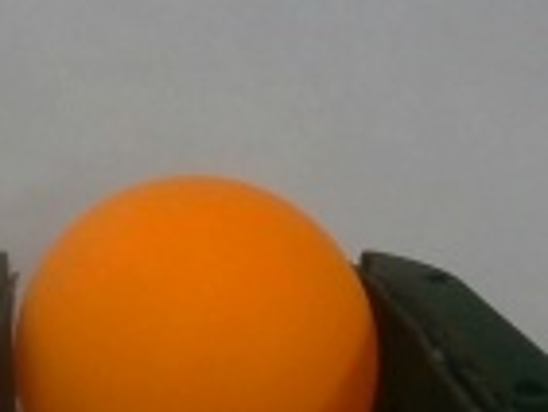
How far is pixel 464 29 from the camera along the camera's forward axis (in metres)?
0.175

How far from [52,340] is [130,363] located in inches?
0.45

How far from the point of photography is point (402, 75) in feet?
0.534

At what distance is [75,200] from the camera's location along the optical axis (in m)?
0.127

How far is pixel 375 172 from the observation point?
0.485 ft

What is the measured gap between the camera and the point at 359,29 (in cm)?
16.7

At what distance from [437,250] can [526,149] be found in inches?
1.22

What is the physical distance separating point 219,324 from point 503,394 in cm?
2.3

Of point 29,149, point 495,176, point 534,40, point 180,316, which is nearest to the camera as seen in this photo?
point 180,316

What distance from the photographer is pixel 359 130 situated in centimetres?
15.2

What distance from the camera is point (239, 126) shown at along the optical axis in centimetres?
14.5

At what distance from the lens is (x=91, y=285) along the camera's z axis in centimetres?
7.7

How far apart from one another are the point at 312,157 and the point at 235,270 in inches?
2.96

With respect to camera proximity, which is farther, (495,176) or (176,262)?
(495,176)

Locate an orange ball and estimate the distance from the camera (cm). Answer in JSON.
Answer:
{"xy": [196, 359], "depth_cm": 7.0}

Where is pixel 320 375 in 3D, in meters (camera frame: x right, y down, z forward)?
(0.004, 0.015, 0.076)

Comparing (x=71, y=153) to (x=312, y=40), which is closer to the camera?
(x=71, y=153)

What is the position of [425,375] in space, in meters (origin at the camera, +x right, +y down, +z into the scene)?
(0.013, 0.016, 0.080)
